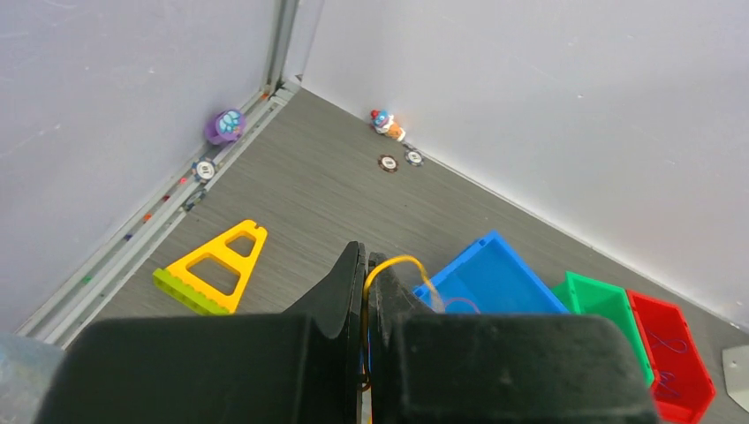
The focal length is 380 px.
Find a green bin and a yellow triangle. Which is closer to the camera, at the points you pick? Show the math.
Green bin: pixel (588, 296), depth ~ 62.4 cm
Yellow triangle: pixel (214, 251), depth ~ 47.4 cm
Depths: 47.4 < 62.4
Closer to the camera: yellow triangle
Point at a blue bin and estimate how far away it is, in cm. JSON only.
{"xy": [487, 283], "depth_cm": 56.6}
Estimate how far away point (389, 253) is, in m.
0.588
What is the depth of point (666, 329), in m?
0.643
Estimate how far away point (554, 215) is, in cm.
77.4
